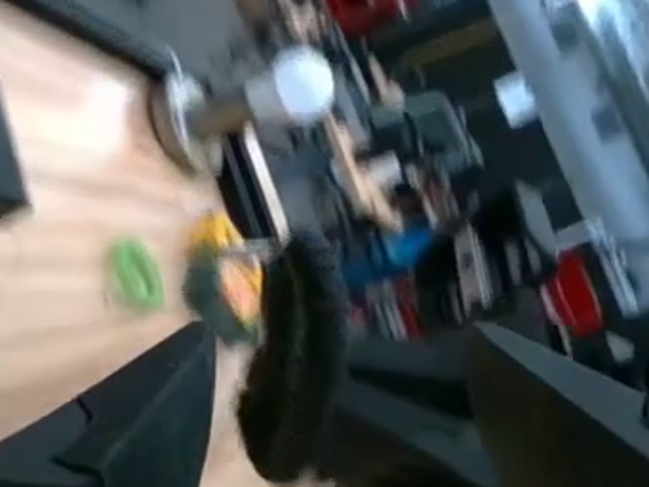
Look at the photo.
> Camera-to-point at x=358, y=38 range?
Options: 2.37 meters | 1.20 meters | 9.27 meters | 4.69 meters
4.69 meters
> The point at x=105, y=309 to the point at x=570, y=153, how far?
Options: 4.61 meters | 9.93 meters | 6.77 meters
4.61 meters
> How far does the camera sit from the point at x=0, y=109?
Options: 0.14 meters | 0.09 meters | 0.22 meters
0.14 meters
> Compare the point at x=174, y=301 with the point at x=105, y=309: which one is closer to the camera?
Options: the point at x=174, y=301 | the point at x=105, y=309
the point at x=105, y=309
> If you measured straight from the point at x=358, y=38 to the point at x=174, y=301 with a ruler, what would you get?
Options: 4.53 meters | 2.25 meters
4.53 meters
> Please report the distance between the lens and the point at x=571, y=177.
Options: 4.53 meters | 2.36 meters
4.53 meters
